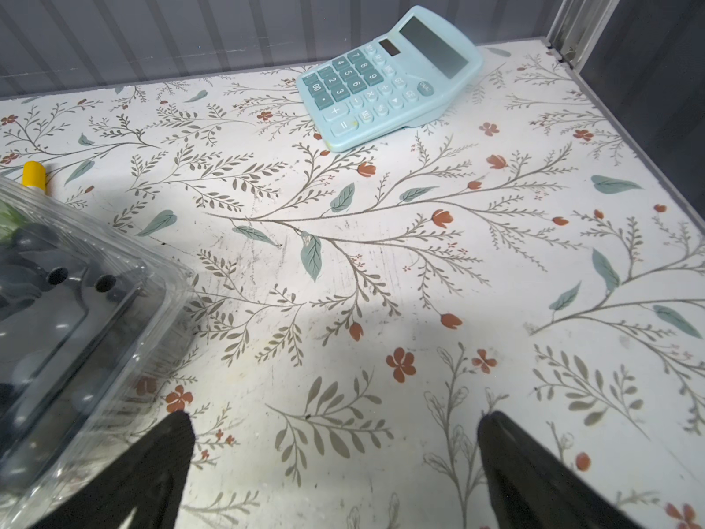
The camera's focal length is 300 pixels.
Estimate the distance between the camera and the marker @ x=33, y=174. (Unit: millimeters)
246 mm

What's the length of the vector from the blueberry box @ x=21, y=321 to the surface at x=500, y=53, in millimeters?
449 mm

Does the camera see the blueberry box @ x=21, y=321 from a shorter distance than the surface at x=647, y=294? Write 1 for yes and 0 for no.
1

